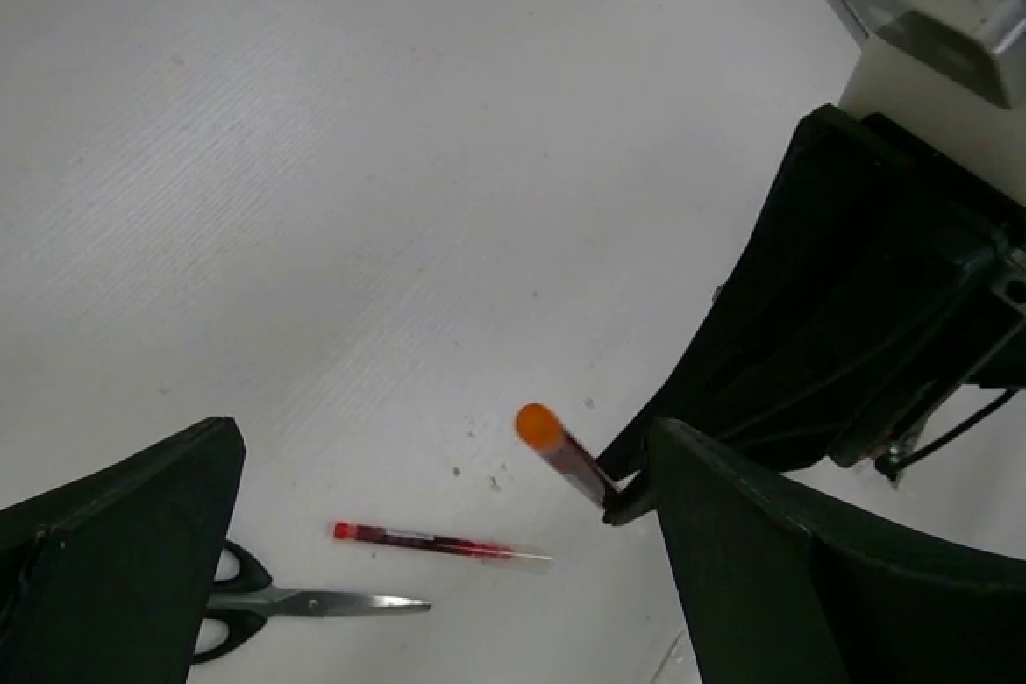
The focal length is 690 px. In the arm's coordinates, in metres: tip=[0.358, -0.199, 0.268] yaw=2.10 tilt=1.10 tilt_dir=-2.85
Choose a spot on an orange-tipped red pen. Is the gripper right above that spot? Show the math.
Orange-tipped red pen: pixel (541, 430)
Where the gripper would land: (268, 454)
Gap right in the picture ≈ 0.022 m
Gap up in the picture ≈ 0.000 m
Picture right, in the arm's axes = (cos(yaw), sin(yaw)) = (cos(2.10), sin(2.10)) = (-0.505, 0.863)
Picture up, in the arm's axes = (-sin(yaw), cos(yaw)) = (-0.863, -0.505)
Move = gap right * picture right + gap up * picture up = 0.022 * (-0.505, 0.863) + 0.000 * (-0.863, -0.505) = (-0.011, 0.019) m
New position = tip + move = (0.358, -0.199) + (-0.011, 0.019) = (0.347, -0.180) m
Distance to move = sqrt((-0.011)^2 + 0.019^2) = 0.022 m
Lined up (within 0.02 m)? 0.022 >= 0.02, so no
